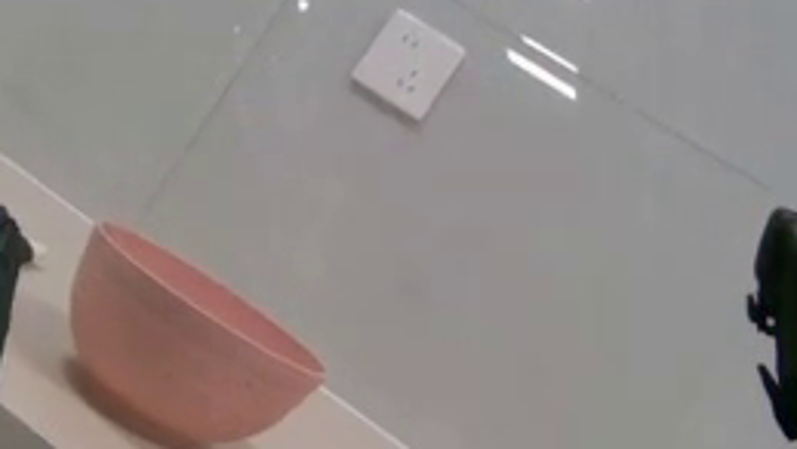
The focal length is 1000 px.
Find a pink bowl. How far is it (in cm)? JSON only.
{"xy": [198, 370], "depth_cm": 47.0}
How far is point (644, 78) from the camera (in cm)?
94.2
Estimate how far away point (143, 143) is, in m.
1.064
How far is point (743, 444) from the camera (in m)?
0.905
